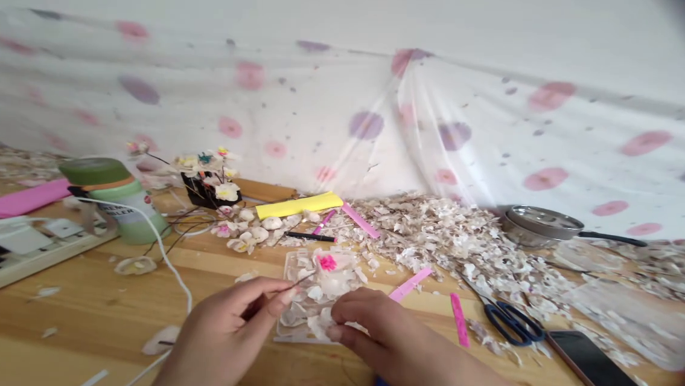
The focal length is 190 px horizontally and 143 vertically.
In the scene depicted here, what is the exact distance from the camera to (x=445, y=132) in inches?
19.05

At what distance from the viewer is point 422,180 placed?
581 mm

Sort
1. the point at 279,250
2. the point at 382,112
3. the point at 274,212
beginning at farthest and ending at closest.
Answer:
the point at 274,212
the point at 382,112
the point at 279,250

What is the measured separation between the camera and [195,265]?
37.7 cm

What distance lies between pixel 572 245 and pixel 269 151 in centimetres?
104.0

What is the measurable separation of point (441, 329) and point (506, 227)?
440 millimetres

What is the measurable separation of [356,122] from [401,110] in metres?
0.113

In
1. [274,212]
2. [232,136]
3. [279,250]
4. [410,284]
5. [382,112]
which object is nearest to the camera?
[410,284]

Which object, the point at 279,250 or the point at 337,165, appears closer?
the point at 279,250

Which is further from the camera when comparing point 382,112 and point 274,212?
point 274,212

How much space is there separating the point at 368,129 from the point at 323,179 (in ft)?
0.804

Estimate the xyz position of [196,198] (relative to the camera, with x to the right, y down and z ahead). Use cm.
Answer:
(-42.3, 2.3, 54.6)

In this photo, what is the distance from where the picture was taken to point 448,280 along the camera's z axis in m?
0.413

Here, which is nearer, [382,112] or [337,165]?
[382,112]

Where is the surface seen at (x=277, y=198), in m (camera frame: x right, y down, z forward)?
(-0.219, 0.025, 0.634)

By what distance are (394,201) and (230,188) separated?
18.57 inches

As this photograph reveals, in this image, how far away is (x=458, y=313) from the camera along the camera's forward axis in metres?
0.347

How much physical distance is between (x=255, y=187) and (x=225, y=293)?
0.573 metres

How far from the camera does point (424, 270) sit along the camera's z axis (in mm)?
427

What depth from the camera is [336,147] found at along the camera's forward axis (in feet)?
1.825

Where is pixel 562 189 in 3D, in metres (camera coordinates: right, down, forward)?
(0.635, -0.015, 0.549)

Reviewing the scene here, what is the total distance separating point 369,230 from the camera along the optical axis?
1.688 feet

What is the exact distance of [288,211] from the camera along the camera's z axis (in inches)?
21.78
